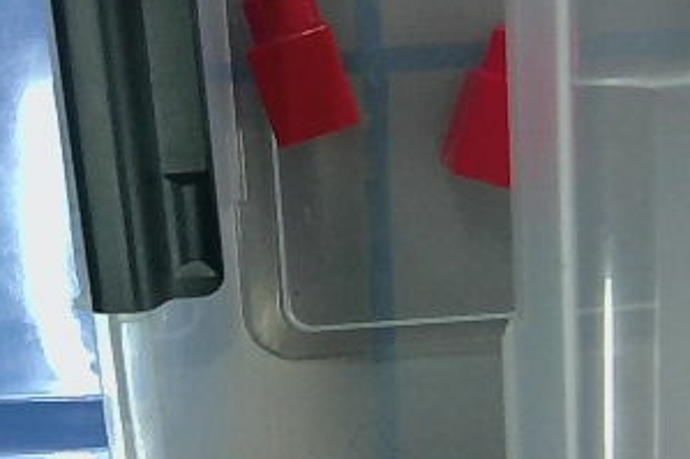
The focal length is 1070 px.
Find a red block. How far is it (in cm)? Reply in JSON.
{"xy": [296, 61], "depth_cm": 37.5}
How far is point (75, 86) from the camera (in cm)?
24.3
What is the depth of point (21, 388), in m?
0.45
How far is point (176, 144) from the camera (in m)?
0.25
